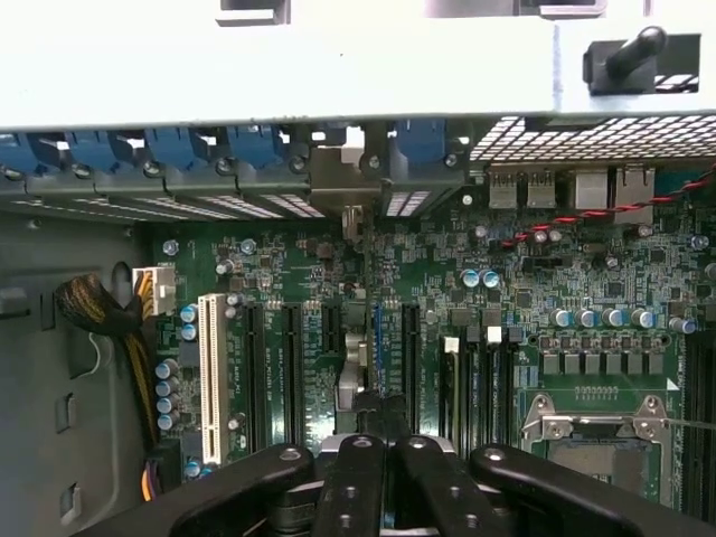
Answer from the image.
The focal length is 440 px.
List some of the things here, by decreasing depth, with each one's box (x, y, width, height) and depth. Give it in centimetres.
1. black memory slot: [282, 303, 23, 141]; 22.9 cm
2. blue silver capacitor: [183, 461, 18, 18]; 22.9 cm
3. blue silver capacitor: [154, 358, 25, 22]; 22.7 cm
4. blue silver capacitor: [181, 324, 16, 17]; 22.6 cm
5. blue silver capacitor: [180, 304, 18, 19]; 22.5 cm
6. black memory slot: [243, 304, 27, 148]; 22.4 cm
7. green motherboard: [152, 194, 564, 314]; 22.3 cm
8. black memory slot: [321, 303, 24, 51]; 22.2 cm
9. black memory slot: [402, 304, 19, 129]; 22.1 cm
10. black memory slot: [493, 342, 24, 103]; 22.1 cm
11. blue silver capacitor: [461, 270, 19, 19]; 22.0 cm
12. white expansion slot: [198, 294, 31, 170]; 21.9 cm
13. blue silver capacitor: [479, 270, 21, 19]; 21.9 cm
14. white power connector: [132, 266, 44, 51]; 21.8 cm
15. black cable bundle: [55, 273, 104, 179]; 16.5 cm
16. blue plastic clip: [0, 133, 62, 42]; 10.9 cm
17. blue plastic clip: [66, 131, 67, 42]; 10.9 cm
18. blue plastic clip: [145, 128, 65, 43]; 10.8 cm
19. blue plastic clip: [227, 125, 57, 45]; 10.7 cm
20. blue plastic clip: [396, 119, 50, 45]; 10.5 cm

